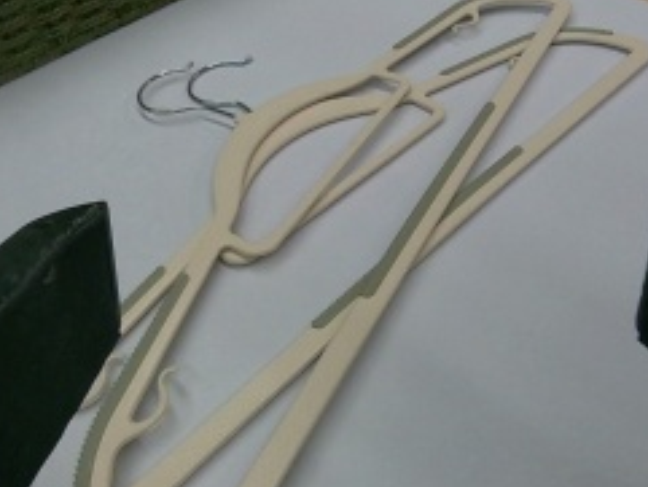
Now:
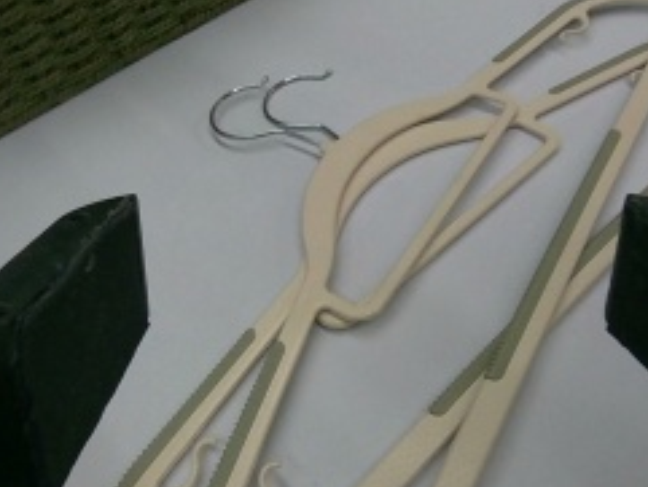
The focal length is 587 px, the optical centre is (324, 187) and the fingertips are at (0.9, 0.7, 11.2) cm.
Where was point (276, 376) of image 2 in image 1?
[179, 301]
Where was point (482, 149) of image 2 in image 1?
[375, 120]
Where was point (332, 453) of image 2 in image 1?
[225, 362]
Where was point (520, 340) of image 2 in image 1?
[390, 269]
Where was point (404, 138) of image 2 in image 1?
[309, 112]
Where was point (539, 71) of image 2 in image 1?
[433, 57]
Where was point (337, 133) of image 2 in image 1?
[251, 107]
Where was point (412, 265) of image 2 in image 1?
[307, 212]
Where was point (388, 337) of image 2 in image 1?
[283, 270]
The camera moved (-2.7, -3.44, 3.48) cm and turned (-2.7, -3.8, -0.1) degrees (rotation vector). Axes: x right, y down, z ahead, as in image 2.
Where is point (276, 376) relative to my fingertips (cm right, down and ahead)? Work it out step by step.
In image 1: (179, 301)
Lens distortion: small
Corrected for the turn = (179, 301) rotated by (2.7, 3.8, 0.1) degrees = (221, 271)
Parallax in y = 271 - 376 = -105 px
Pixels from centre = 271 - 187 = 84 px
Depth = (focal length * move down - pixels from centre * move ahead) / parallax = (587 * (-3.44) - 84 * 3.48) / (-105) = (-2019.28 - 292.32) / (-105) = -2311.6 / (-105) = 22.0 cm
Right of the camera = (x - centre x) * depth / focal length = (276 - 324) * 22.0 / 587 = -1.8 cm
Down from the camera = (y - centre y) * depth / focal length = (376 - 187) * 22.0 / 587 = 7.1 cm
Offset = (right, down, depth) - fingertips = (-1.8, 7.1, 22.0) - (0.9, 0.7, 11.2) = (-2.7, 6.4, 10.8) cm
Is that point where the fingertips would close? no
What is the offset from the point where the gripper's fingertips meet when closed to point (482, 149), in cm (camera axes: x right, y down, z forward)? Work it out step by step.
In image 1: (375, 120)
Lens distortion: small
Corrected for the turn = (375, 120) rotated by (2.7, 3.8, 0.1) degrees = (415, 91)
Parallax in x = 415 - 482 = -67 px
Pixels from centre = 415 - 324 = 91 px
Depth = (focal length * move right - pixels from centre * move ahead) / parallax = (587 * (-2.7) - 91 * 3.48) / (-67) = (-1584.9 - 316.68) / (-67) = -1901.58 / (-67) = 28.4 cm
Right of the camera = (x - centre x) * depth / focal length = (482 - 324) * 28.4 / 587 = 7.6 cm
Down from the camera = (y - centre y) * depth / focal length = (149 - 187) * 28.4 / 587 = -1.8 cm
Offset = (right, down, depth) - fingertips = (7.6, -1.8, 28.4) - (0.9, 0.7, 11.2) = (6.7, -2.5, 17.2) cm
Is that point where the fingertips would close? no
